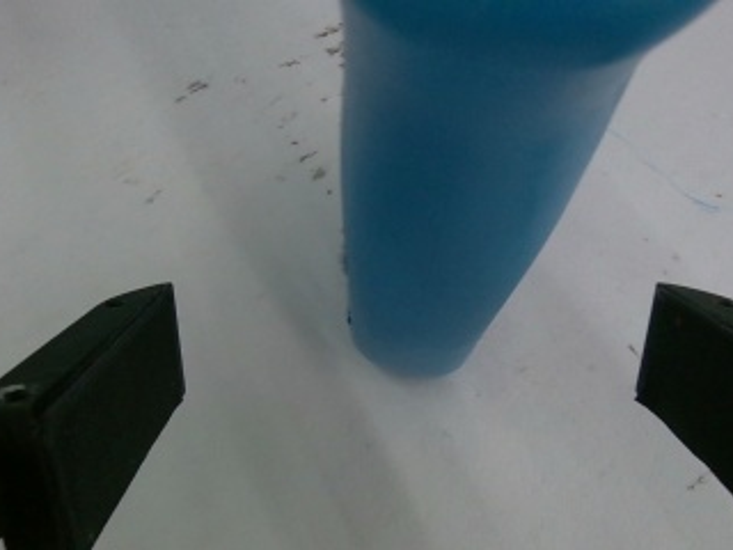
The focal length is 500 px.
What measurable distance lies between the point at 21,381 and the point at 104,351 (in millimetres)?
11

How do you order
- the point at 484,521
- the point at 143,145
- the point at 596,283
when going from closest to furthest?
the point at 484,521, the point at 596,283, the point at 143,145

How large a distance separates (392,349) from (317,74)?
14.2 centimetres

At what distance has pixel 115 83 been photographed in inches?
8.82

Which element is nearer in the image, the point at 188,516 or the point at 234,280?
the point at 188,516

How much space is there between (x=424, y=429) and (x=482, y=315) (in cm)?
6.2

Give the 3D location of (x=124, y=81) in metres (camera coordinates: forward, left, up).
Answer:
(0.225, 0.110, 0.088)

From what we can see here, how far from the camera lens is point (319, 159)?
0.206 metres

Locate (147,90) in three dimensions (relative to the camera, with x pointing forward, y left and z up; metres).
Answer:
(0.222, 0.098, 0.083)

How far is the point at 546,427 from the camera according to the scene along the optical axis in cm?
16.4

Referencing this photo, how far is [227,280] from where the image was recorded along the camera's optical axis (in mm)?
186

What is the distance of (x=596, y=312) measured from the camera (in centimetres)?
17.9

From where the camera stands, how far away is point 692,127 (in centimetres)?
21.1

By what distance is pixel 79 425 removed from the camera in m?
0.064

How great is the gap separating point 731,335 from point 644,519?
0.106 metres

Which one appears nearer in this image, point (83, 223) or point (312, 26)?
point (83, 223)

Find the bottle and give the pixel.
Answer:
(463,216)

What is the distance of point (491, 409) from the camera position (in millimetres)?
167
